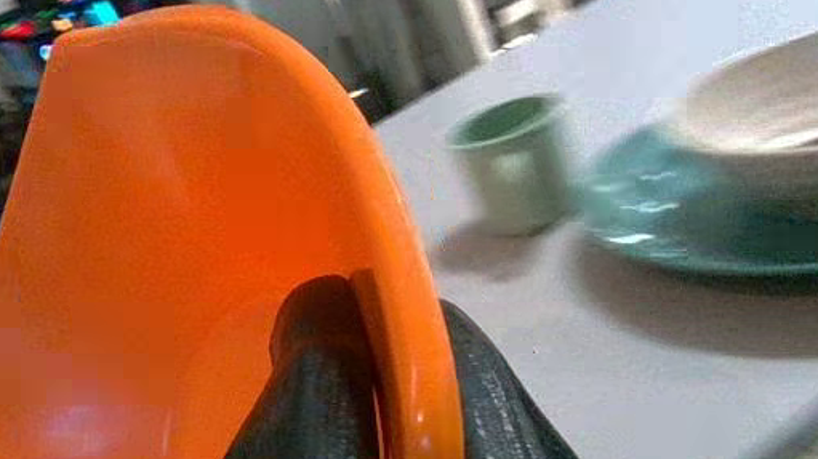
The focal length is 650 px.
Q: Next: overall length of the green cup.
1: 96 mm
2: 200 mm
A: 1
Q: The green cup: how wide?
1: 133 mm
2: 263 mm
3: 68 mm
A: 3
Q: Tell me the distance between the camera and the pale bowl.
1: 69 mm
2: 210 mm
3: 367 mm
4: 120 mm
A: 3
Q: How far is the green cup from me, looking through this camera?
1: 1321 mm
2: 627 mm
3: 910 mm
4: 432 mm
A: 4
